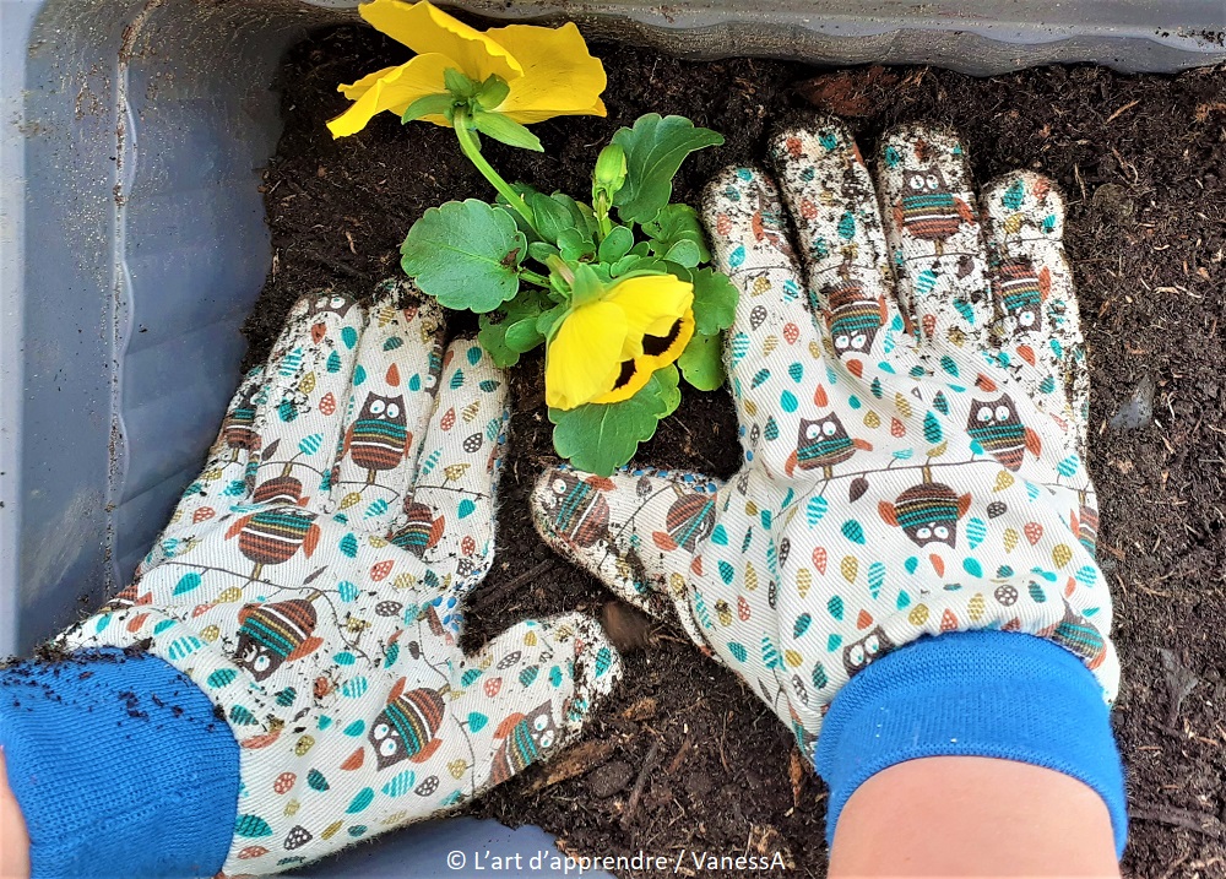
Operator: Give the depth of the glove finger at [761, 309] relative to the camera. Report lengths in inches.
Robot: 17 inches
Operator: Please tell me the depth of the yellow pansy flower at [618, 341] as seen from the camera. Report lengths in inches.
Robot: 14 inches
Operator: Determine whether the blue knit cuff at [974, 715] or the point at [426, 651] is closer to the camera.
Robot: the blue knit cuff at [974, 715]
Operator: I want the depth gap: how far behind the yellow petal at [391, 92] is the point at [660, 99], in inches?
Robot: 3 inches
Operator: how far apart the point at [44, 3] and the glove finger at [761, 309]
Report lengths in inches.
Robot: 9 inches
